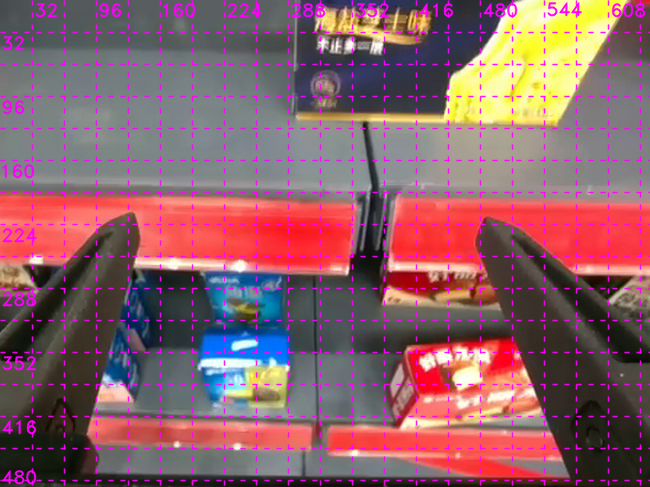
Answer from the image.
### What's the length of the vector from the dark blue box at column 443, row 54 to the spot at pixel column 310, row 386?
44.9 centimeters

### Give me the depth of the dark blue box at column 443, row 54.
24.6 centimeters

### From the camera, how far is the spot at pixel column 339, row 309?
64.8 centimeters

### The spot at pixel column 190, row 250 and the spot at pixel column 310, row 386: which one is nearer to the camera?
the spot at pixel column 190, row 250

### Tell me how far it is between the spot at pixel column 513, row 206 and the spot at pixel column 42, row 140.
26.9 centimeters

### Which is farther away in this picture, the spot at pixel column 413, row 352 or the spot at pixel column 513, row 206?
the spot at pixel column 413, row 352

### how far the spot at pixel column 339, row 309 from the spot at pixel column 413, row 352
16.4 centimeters

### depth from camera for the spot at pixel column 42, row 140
24.3 centimeters

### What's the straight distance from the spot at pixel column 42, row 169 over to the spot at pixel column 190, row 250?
9.4 centimeters

